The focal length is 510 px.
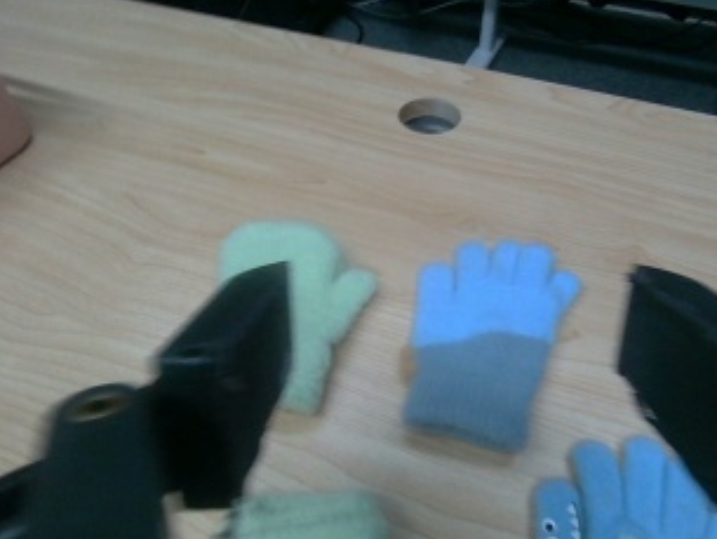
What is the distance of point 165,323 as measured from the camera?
29.1 cm

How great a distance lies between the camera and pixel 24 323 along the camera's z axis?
0.30 m

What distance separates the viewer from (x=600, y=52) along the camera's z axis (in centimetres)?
161.8

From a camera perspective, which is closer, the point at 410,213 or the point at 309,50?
the point at 410,213

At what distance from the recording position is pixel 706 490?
0.07 metres

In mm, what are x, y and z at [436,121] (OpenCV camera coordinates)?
(62, -117, 402)

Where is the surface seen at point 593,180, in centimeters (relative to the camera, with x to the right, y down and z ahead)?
(16.5, -6.3, 34.4)

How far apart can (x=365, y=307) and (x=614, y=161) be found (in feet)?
0.72

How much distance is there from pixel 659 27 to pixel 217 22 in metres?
1.80

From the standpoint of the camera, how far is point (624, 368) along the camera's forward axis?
9.0cm

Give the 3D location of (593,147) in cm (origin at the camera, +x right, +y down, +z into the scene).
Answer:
(17.6, -9.2, 36.8)

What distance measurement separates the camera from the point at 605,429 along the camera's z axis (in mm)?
232

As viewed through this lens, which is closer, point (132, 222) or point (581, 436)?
point (581, 436)

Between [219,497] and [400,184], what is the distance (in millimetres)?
299

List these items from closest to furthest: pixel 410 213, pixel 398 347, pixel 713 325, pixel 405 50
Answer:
pixel 713 325
pixel 398 347
pixel 410 213
pixel 405 50

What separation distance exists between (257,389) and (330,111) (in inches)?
14.46

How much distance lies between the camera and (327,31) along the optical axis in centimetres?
180.4

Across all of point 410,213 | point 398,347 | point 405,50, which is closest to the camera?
point 398,347

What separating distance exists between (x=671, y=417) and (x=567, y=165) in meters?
0.31

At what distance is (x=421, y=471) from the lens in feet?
0.75

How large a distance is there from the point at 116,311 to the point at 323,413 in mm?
136

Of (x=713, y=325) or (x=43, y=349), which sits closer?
(x=713, y=325)

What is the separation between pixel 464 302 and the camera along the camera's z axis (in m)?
0.28
